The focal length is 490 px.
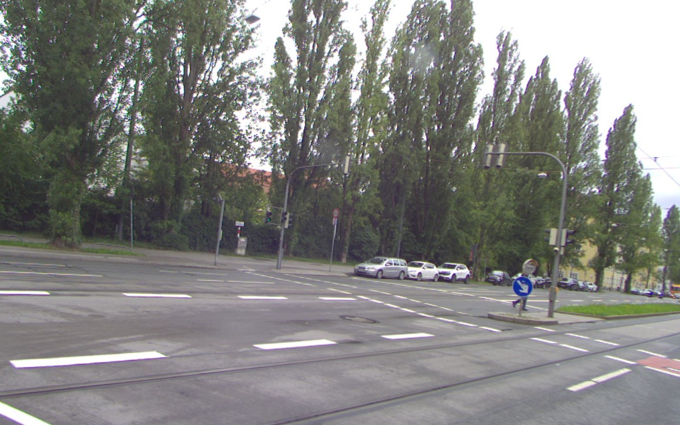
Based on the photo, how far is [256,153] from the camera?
35.3 meters

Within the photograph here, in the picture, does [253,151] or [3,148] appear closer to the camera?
[3,148]

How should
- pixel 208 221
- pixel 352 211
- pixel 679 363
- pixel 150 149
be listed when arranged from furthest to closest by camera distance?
pixel 352 211, pixel 208 221, pixel 150 149, pixel 679 363

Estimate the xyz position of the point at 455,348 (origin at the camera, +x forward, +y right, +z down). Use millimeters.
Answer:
(8340, 1934, 2223)

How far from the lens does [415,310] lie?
559 inches

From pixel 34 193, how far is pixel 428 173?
38.7 m

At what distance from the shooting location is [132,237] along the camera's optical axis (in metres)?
28.9

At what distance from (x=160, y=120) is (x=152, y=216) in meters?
5.91

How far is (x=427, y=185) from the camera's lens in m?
53.3

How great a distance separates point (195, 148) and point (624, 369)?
32.5 metres

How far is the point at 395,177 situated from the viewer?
4600 centimetres

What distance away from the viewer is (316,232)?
138 ft

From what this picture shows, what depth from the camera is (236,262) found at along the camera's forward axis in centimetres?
2698

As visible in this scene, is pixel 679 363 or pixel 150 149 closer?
pixel 679 363

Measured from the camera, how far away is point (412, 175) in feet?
153

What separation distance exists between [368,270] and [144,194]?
49.5 feet

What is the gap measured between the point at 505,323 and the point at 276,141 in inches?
1115

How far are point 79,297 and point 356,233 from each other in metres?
39.4

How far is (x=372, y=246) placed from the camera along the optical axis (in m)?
44.8

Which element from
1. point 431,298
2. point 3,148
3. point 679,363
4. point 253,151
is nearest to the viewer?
point 679,363

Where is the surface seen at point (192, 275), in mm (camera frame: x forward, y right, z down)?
(16450, -5134, 2084)

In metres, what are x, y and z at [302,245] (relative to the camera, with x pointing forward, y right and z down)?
(39.43, -3.11, 2.64)

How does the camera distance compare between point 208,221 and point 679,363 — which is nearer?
point 679,363
